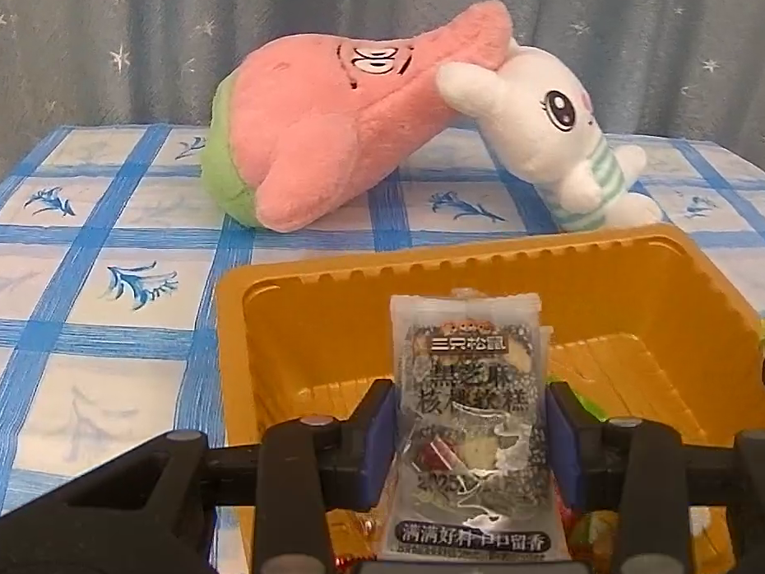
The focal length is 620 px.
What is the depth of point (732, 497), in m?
0.086
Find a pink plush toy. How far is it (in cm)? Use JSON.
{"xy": [313, 119], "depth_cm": 38.2}
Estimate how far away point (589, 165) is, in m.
0.435
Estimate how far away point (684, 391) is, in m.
0.343
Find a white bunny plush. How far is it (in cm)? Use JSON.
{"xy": [532, 112], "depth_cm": 39.5}
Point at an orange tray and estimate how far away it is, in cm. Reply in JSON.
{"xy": [656, 335], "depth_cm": 36.8}
